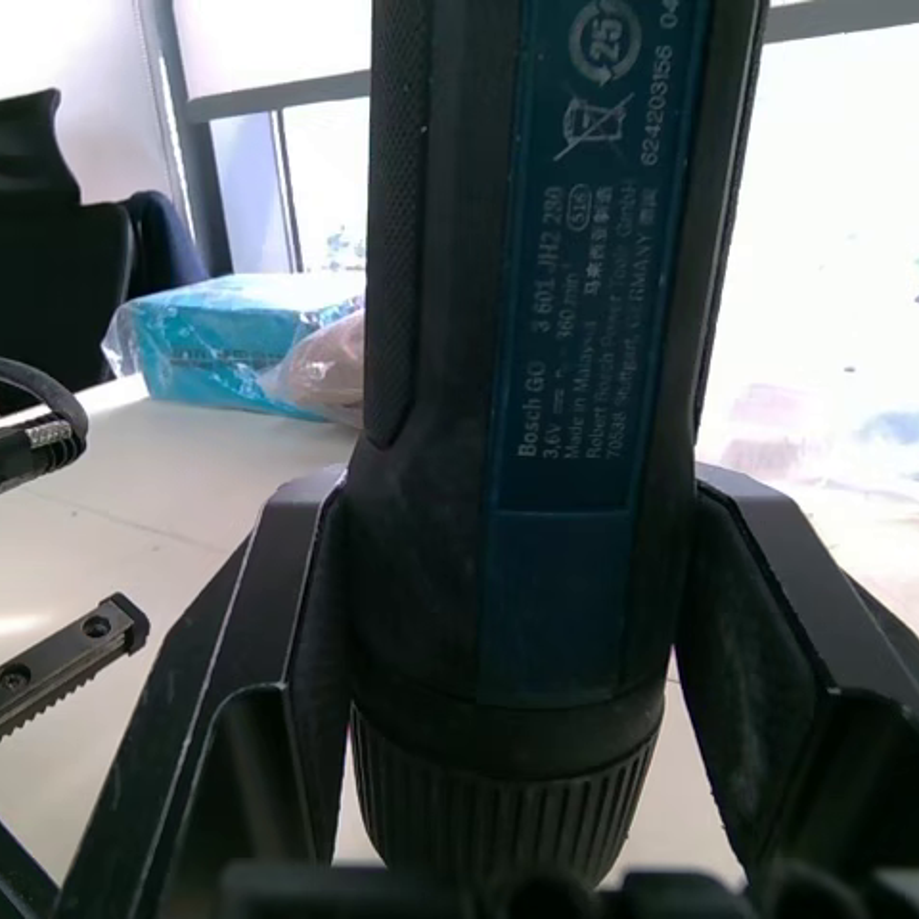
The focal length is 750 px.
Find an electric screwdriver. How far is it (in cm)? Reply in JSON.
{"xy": [558, 138], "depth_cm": 5.9}
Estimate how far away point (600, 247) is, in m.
0.06
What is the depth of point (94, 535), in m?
0.42
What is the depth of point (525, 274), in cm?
6.2
